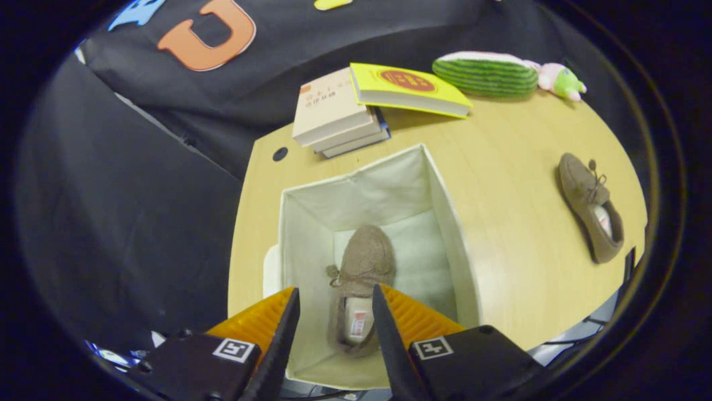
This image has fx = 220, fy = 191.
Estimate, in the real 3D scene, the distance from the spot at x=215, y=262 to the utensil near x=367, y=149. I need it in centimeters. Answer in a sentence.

I'd need a view that shows the utensil, and this one doesn't.

At which pixel can you see the green striped plush toy, and how far away, in centimeters?

x=487, y=75, 35.6 centimetres

Which sits closer to the camera, the yellow book or the spot at x=262, y=351, in this frame? Tell me briefly.

The spot at x=262, y=351, I think.

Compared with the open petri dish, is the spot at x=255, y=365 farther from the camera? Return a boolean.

I'd need a view that shows the open petri dish, and this one doesn't.

